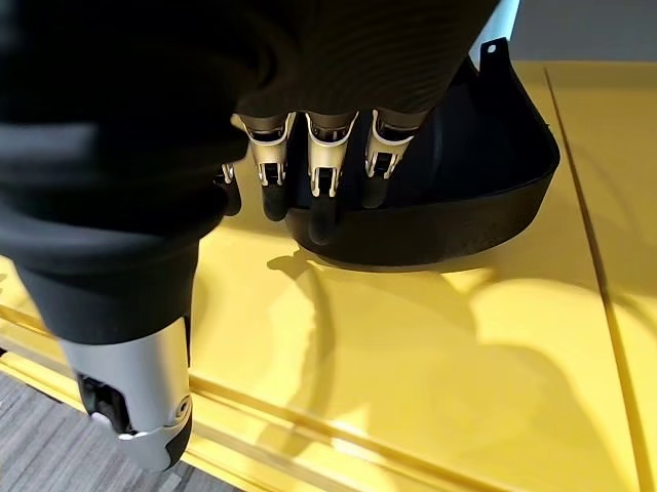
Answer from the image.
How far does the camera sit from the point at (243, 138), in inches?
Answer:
2.4 inches
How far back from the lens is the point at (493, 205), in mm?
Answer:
148 millimetres
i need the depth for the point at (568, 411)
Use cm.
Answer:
13.1 centimetres
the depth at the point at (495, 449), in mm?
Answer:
122 millimetres
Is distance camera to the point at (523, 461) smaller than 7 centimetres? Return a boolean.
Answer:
False
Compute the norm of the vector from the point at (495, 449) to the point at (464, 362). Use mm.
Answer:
34 millimetres
